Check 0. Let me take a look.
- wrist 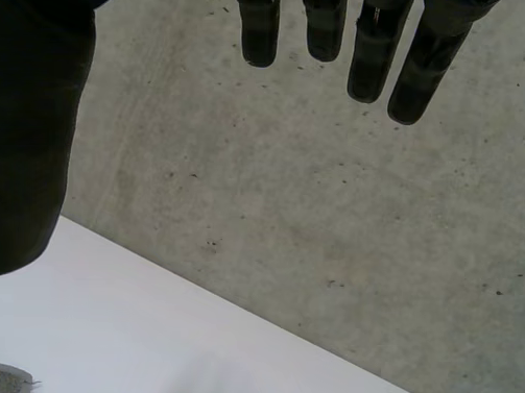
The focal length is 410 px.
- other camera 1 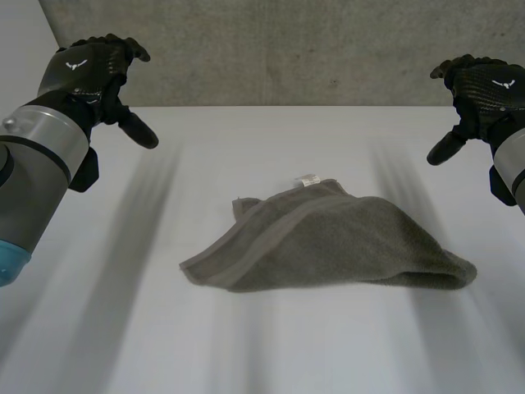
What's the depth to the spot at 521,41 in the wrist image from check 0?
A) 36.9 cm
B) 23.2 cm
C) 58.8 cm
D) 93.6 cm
C) 58.8 cm
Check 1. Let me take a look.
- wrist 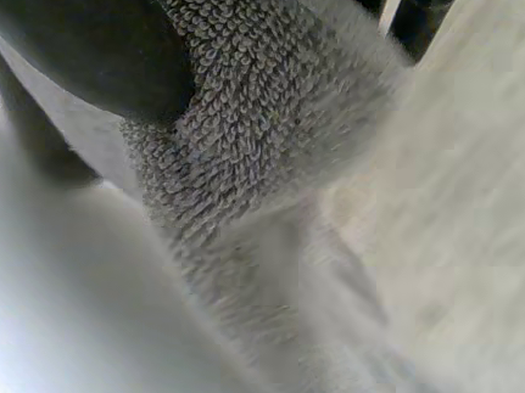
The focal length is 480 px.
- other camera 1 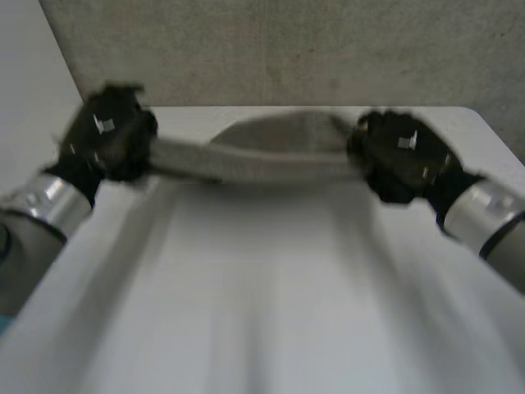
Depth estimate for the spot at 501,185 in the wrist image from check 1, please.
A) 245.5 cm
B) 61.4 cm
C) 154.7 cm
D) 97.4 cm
B) 61.4 cm
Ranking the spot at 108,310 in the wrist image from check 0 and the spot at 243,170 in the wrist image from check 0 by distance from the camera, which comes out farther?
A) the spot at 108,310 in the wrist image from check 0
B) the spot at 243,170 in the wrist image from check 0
B) the spot at 243,170 in the wrist image from check 0
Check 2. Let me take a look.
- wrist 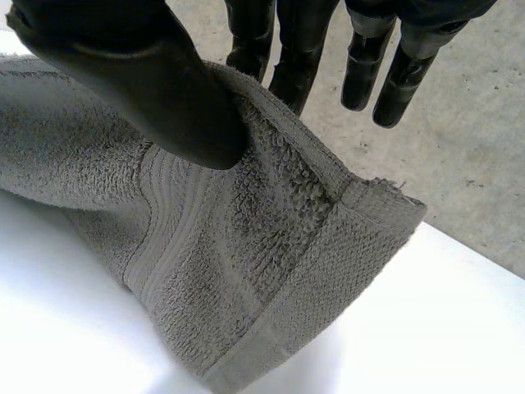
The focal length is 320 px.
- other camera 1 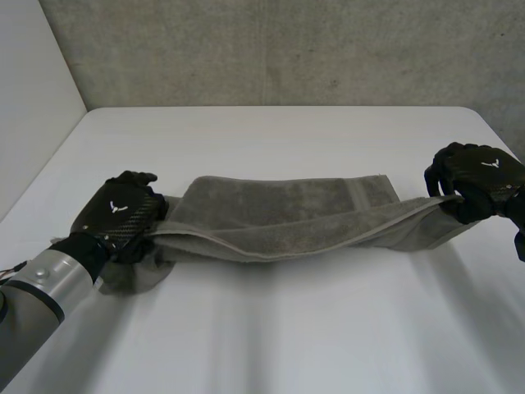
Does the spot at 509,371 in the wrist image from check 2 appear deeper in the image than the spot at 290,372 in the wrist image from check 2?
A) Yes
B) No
A) Yes
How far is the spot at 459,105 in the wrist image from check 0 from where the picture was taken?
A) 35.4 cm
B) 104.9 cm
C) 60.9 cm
C) 60.9 cm
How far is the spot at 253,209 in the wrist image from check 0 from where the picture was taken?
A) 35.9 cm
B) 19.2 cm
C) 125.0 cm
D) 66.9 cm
D) 66.9 cm
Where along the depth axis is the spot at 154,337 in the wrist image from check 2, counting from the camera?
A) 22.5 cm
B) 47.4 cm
A) 22.5 cm
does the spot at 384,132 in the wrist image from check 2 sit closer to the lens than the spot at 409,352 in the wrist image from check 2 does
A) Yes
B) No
B) No
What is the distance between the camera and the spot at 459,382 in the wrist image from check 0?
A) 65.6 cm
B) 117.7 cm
A) 65.6 cm
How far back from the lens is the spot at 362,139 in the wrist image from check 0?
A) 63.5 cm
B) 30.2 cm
A) 63.5 cm
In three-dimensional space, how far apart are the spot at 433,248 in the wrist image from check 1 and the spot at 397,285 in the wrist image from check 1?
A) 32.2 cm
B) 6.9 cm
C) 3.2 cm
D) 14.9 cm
B) 6.9 cm
